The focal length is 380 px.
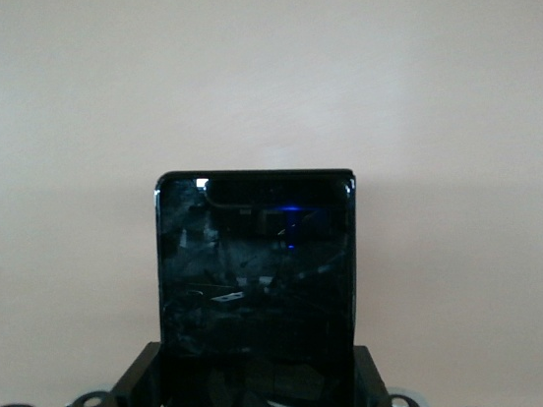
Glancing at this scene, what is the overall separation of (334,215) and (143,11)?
0.730ft

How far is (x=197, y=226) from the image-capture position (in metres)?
0.131

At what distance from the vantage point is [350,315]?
0.130m

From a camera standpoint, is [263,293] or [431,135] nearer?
[263,293]

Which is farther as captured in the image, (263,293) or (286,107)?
(286,107)

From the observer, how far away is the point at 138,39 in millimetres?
268

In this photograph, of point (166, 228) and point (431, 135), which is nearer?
point (166, 228)

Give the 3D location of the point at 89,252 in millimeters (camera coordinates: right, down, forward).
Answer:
(-139, 37, 293)

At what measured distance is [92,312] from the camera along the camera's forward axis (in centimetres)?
30.0

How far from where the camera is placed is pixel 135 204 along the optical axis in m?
0.285

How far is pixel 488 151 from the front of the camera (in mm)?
265

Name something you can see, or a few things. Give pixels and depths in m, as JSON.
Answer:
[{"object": "long black phone", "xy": [256, 269], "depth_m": 0.130}]

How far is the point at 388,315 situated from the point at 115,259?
0.213 m

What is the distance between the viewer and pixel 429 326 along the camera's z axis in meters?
0.286

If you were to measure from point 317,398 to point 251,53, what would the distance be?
8.67 inches

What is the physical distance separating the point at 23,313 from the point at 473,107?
0.374 meters

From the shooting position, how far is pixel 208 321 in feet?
0.434

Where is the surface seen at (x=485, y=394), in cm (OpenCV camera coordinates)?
(17.0, 15.2, 29.2)
